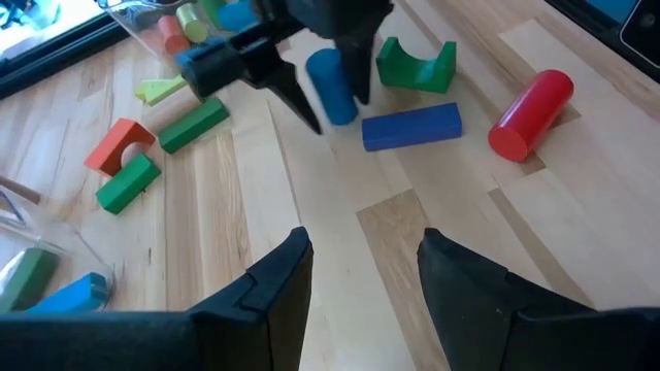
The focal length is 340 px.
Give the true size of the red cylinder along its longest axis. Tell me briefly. Probably 6.8cm.
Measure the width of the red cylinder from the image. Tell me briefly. Looks like 2.8cm.
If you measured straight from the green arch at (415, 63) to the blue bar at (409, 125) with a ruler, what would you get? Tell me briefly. Roughly 7.2cm in a straight line.
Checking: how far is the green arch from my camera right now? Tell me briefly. About 29.3cm.
